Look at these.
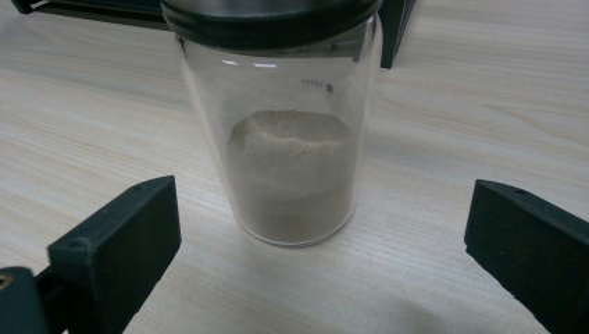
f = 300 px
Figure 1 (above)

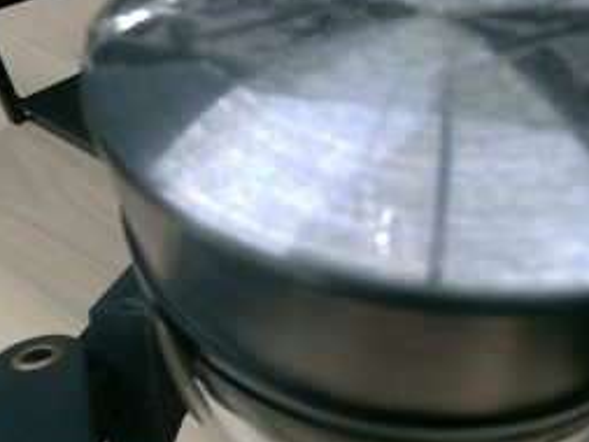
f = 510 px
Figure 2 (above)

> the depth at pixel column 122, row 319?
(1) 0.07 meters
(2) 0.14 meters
1
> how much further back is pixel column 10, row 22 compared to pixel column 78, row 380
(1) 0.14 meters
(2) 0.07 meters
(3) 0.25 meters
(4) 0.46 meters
4
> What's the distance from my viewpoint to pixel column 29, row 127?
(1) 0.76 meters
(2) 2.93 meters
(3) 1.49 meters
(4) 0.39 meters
4
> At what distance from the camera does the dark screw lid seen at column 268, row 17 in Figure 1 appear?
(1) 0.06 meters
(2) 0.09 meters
1
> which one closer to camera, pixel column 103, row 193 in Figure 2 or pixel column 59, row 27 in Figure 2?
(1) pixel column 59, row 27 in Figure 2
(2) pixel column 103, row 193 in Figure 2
2
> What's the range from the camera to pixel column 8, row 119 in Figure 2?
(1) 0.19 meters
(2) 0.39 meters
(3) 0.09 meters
2
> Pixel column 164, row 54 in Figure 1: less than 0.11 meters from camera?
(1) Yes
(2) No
2
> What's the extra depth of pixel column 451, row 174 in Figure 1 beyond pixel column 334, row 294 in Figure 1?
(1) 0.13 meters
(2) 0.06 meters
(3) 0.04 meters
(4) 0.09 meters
3
